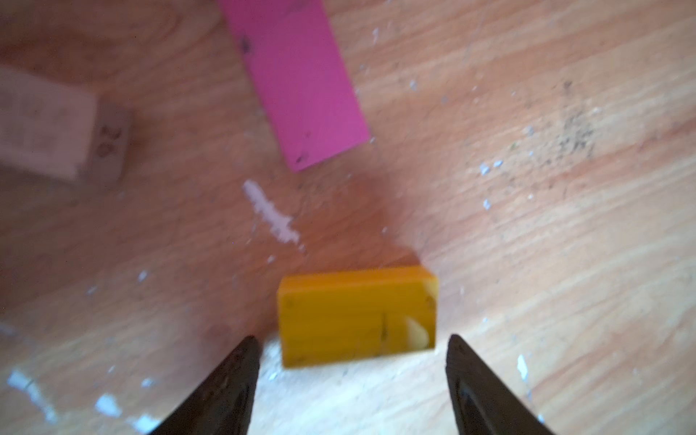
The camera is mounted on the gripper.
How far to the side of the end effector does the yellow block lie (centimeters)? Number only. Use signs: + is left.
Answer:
-0.5
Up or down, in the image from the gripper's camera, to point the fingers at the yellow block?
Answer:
up
